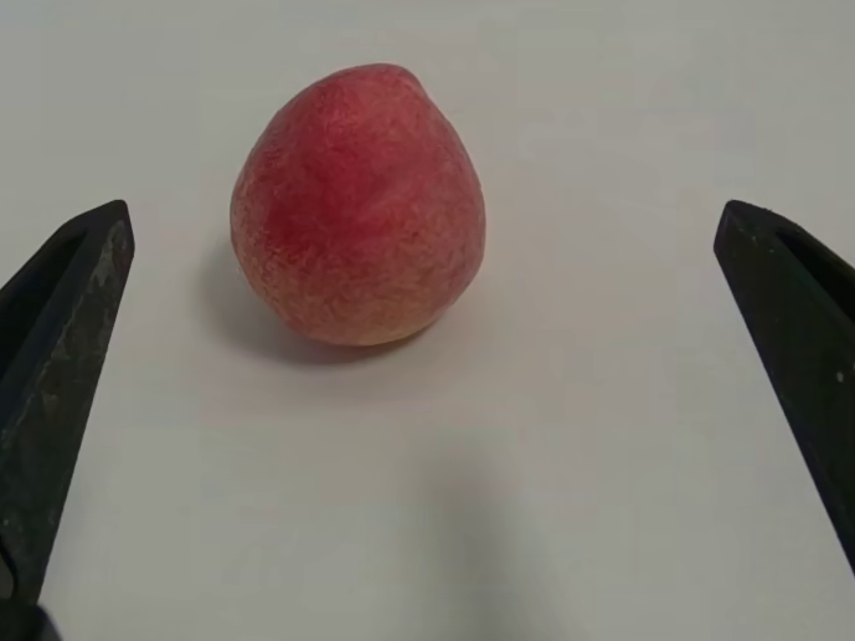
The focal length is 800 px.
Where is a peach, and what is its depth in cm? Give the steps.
Pixel: (360, 206)
Edges: (280, 110), (435, 319)
Apparent size = √((435 - 280)² + (319 - 110)²) = 260 px
Actual size ≈ 7.1 cm
Depth = focal length × actual size / apparent size = 800 × 7.1 / 260 = 21.8 cm
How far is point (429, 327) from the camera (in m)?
0.243
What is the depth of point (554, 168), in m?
0.294
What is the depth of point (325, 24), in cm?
40.9
